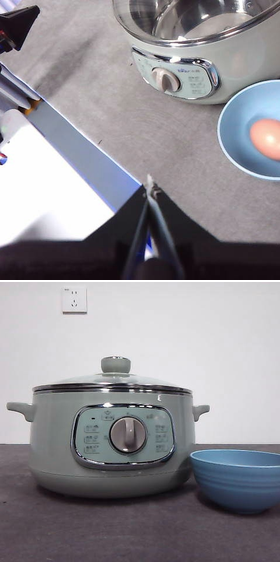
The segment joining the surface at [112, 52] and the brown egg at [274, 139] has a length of 34.9 cm.
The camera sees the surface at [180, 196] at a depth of 34.7 cm.
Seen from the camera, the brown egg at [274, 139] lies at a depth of 29.5 cm.
